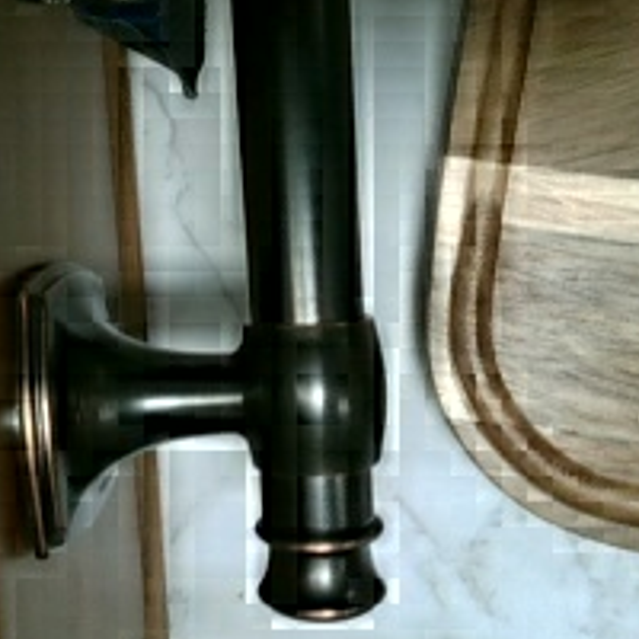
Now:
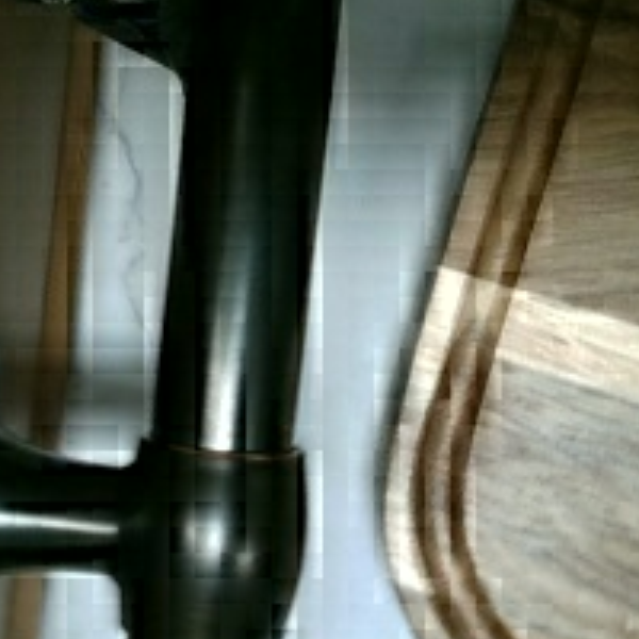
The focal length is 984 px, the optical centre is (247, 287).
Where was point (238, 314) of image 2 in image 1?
[305, 215]
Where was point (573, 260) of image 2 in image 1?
[556, 133]
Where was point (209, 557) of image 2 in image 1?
[316, 403]
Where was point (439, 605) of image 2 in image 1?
[485, 429]
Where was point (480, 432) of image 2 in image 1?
[499, 287]
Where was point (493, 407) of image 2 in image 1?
[506, 264]
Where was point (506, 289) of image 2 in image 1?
[503, 166]
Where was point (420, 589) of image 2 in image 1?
[468, 419]
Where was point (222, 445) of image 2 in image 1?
[311, 320]
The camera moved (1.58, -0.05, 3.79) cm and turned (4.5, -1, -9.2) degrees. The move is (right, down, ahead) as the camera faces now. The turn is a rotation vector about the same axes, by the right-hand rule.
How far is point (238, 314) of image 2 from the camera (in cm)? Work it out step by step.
Same point in image 1: (305, 215)
Lens distortion: small
Without the rotation = (305, 215) rotated by (-4.5, 1, 9.2) degrees = (327, 304)
Shift in x = 327 - 238 = 89 px
Pixels from centre = 327 - 247 = 80 px
Depth = (focal length * move right - pixels from centre * move ahead) / shift = (984 * 1.58 - 80 * 3.79) / 89 = (1554.72 - 303.2) / 89 = 1251.52 / 89 = 14.1 cm
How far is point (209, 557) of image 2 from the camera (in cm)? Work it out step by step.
Same point in image 1: (316, 403)
Lens distortion: small
Without the rotation = (316, 403) rotated by (-4.5, 1, 9.2) degrees = (308, 493)
Shift in x = 308 - 209 = 99 px
Pixels from centre = 308 - 247 = 61 px
Depth = (focal length * move right - pixels from centre * move ahead) / shift = (984 * 1.58 - 61 * 3.79) / 99 = (1554.72 - 231.19) / 99 = 1323.53 / 99 = 13.4 cm
